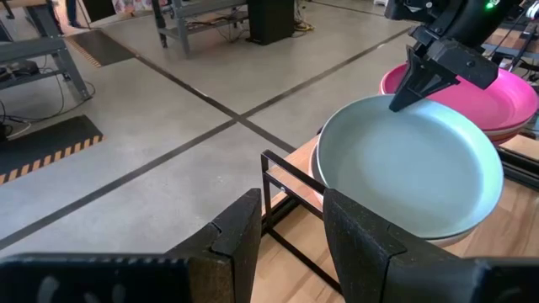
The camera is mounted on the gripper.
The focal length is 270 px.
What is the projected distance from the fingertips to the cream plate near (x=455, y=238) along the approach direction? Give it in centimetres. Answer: 10.7
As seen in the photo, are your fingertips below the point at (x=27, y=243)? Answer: no
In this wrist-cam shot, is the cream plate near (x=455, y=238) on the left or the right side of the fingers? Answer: right
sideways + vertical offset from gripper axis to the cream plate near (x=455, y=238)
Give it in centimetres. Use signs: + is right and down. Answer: (15.6, 10.0)
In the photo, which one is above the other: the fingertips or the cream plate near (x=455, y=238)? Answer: the fingertips
